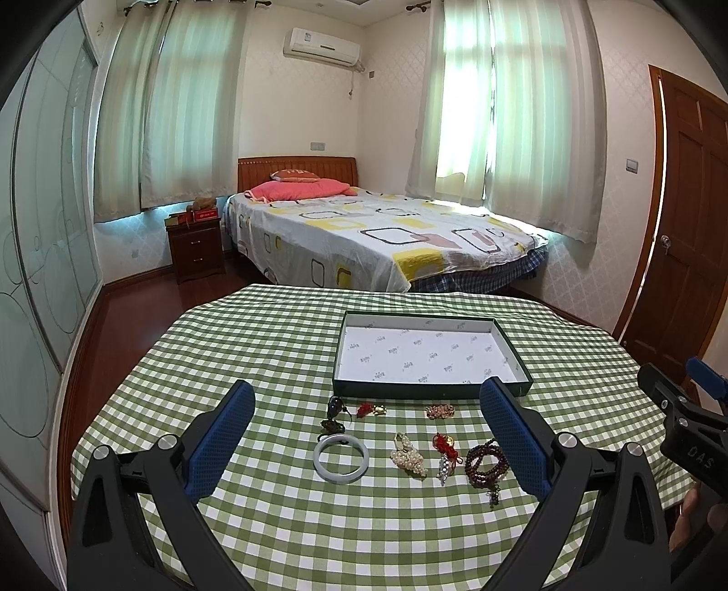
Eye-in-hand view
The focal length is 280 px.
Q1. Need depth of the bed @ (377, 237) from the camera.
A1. Roughly 39.2 in from the viewpoint.

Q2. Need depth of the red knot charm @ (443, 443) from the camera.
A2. Roughly 12.8 in from the viewpoint.

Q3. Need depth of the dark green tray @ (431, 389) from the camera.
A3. Roughly 15.5 in from the viewpoint.

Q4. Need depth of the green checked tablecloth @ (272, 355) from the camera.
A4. Roughly 18.9 in from the viewpoint.

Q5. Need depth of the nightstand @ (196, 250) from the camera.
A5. Roughly 74.0 in from the viewpoint.

